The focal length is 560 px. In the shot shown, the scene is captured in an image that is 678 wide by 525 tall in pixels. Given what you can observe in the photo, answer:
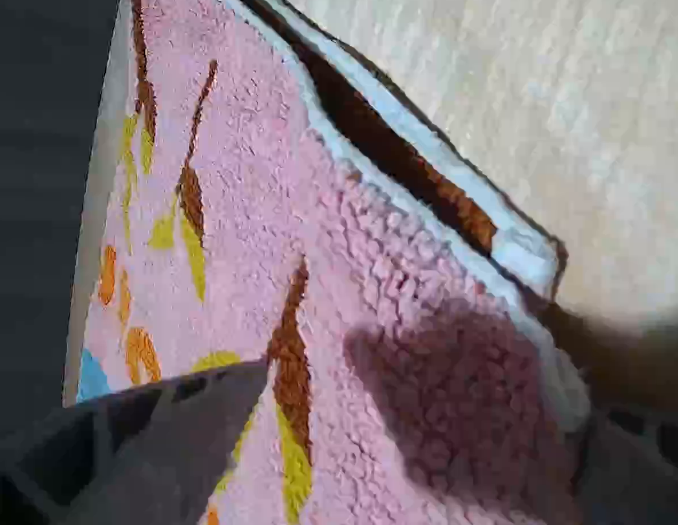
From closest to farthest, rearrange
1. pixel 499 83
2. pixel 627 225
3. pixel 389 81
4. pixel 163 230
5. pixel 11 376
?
pixel 627 225, pixel 499 83, pixel 389 81, pixel 163 230, pixel 11 376

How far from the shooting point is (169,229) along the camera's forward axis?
0.26 meters

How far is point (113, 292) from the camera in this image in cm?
34.6

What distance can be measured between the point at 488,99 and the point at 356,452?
0.310ft

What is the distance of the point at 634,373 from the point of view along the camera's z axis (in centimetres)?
9.2

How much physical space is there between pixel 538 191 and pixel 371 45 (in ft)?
0.23

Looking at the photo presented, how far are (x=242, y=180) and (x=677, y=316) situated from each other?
147 millimetres

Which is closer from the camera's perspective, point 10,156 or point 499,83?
point 499,83

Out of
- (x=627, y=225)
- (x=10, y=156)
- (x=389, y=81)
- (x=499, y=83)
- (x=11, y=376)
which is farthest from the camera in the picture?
(x=11, y=376)

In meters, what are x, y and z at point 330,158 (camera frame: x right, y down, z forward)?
(-0.003, -0.027, 0.146)

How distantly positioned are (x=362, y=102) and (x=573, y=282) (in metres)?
0.07

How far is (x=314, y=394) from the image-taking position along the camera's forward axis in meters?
0.16

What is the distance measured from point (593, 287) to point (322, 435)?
3.57 inches

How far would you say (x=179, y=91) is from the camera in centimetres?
24.2

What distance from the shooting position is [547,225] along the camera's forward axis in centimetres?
10.6

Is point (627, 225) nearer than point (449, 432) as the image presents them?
Yes

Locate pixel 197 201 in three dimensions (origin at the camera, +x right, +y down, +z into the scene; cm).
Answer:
(-5.8, -2.4, 23.0)

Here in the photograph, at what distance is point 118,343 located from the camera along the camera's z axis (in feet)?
1.12

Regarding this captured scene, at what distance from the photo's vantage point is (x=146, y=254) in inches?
11.42

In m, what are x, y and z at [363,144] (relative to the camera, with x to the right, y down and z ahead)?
(0.005, -0.030, 0.145)

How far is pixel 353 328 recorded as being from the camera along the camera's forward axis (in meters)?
0.14

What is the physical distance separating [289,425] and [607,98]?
13.0 cm

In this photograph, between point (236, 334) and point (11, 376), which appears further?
point (11, 376)
